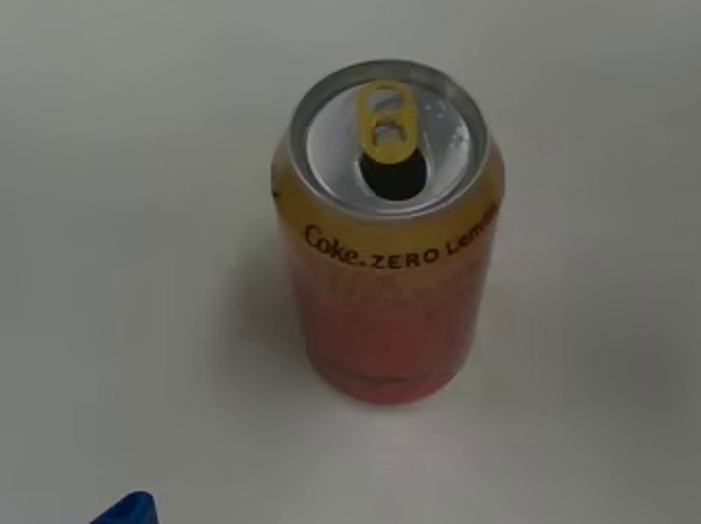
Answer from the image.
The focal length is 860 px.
**Question:** The can — how wide is it in reality in millimetres?
**Answer:** 62 millimetres

